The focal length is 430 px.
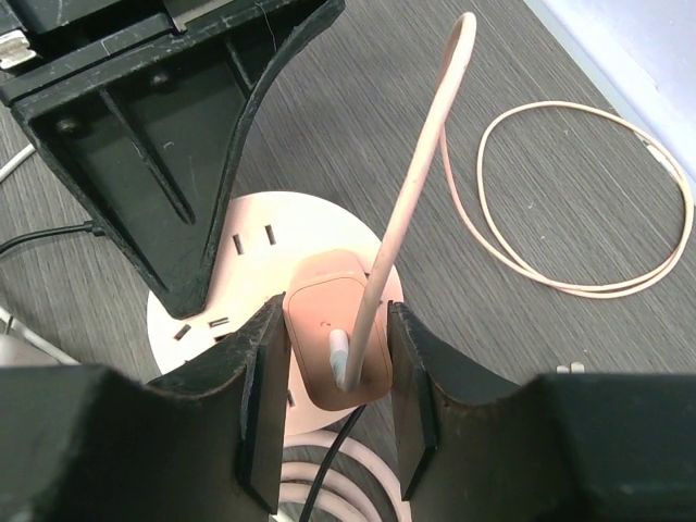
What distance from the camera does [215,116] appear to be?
0.137 m

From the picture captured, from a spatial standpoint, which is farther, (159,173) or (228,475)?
(159,173)

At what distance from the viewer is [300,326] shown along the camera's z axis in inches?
5.13

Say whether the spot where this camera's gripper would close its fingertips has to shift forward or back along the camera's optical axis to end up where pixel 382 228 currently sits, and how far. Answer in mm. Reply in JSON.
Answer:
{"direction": "forward", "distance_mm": 92}

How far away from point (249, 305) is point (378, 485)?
0.336 feet

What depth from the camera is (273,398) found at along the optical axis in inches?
3.92

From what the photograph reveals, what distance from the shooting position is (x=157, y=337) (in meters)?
0.159

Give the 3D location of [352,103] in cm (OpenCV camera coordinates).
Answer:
(0.2, -10.1, 27.4)

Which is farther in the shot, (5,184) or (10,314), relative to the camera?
(5,184)

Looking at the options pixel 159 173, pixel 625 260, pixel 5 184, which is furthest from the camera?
pixel 625 260

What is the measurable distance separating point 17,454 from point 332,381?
0.352 ft

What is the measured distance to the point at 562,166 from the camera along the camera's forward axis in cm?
27.3

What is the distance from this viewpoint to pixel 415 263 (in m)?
0.236

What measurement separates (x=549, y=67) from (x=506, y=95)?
4.8cm

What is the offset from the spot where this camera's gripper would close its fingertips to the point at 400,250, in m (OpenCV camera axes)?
(0.031, -0.023, 0.088)

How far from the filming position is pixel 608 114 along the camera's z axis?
292mm

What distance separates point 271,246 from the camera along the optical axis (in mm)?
162

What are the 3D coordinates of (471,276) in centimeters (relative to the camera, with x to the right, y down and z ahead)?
(6.8, 0.9, 23.6)

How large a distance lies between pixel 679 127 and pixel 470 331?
22.7cm

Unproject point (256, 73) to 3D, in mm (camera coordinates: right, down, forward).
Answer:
(-30, -60, 135)

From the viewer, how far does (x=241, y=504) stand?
0.259ft

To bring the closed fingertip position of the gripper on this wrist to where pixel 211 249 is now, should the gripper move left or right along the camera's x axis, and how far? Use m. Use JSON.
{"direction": "left", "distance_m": 0.045}

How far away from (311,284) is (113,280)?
137 millimetres

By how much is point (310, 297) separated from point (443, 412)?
7.7 centimetres

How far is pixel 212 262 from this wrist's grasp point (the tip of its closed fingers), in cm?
4.9

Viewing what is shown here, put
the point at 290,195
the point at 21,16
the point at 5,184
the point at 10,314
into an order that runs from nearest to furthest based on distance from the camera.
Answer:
the point at 21,16 → the point at 290,195 → the point at 10,314 → the point at 5,184

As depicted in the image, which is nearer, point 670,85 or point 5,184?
point 5,184
